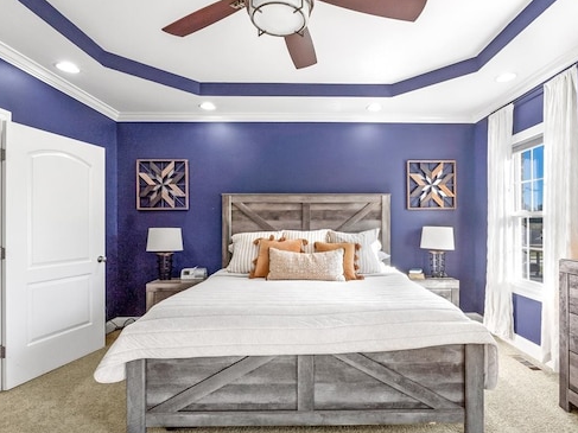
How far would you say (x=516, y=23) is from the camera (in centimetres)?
239

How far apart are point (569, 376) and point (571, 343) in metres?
0.22

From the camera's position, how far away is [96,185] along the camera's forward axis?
3732 mm

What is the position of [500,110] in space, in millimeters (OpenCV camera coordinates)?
(2197, -1096, 3628)

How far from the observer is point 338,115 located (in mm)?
4283

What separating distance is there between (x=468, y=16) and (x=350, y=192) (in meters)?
2.24

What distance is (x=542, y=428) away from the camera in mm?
2033

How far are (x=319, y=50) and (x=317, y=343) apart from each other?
231 centimetres

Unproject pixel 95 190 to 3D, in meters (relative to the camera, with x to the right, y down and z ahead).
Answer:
(-1.87, -0.25, 3.71)

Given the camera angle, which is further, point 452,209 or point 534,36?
point 452,209

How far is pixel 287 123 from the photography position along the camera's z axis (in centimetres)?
436

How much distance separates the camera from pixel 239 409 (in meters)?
2.05

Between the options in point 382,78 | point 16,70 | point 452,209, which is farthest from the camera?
point 452,209

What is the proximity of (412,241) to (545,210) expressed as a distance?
157cm

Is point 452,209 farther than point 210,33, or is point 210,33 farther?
point 452,209

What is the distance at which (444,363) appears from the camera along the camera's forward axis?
1977 millimetres

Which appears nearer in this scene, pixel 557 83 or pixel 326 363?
pixel 326 363

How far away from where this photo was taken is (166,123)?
445 cm

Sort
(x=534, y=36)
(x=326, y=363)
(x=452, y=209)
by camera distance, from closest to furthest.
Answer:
(x=326, y=363), (x=534, y=36), (x=452, y=209)

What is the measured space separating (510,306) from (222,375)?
9.64ft

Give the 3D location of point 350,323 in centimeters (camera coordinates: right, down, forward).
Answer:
(35, 60, 200)

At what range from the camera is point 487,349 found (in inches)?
77.2

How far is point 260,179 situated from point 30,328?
2542 millimetres
